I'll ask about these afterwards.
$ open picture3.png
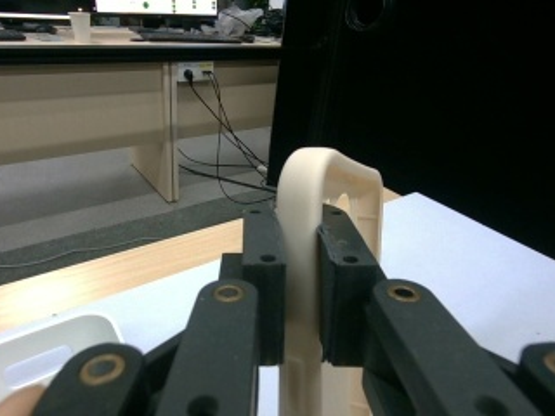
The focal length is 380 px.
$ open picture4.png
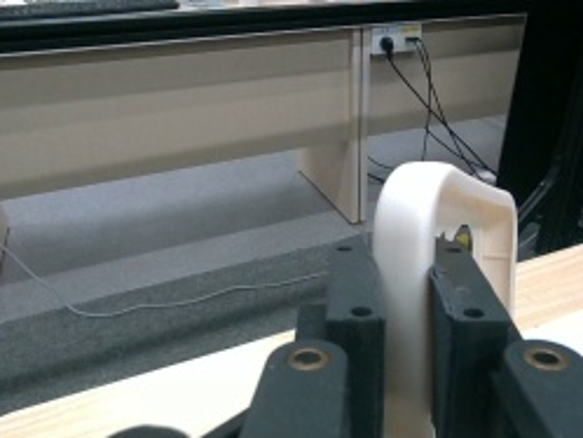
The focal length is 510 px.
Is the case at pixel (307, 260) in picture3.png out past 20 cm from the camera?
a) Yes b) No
b)
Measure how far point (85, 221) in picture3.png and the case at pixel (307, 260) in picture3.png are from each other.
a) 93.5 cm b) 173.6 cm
b)
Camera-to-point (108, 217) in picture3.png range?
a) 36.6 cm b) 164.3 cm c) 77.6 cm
b)
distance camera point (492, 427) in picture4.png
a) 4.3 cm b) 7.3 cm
b)
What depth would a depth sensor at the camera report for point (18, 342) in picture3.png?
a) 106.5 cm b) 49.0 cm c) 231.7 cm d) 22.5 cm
d)
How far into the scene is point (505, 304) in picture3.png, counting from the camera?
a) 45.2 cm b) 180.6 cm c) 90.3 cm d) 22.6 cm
a)
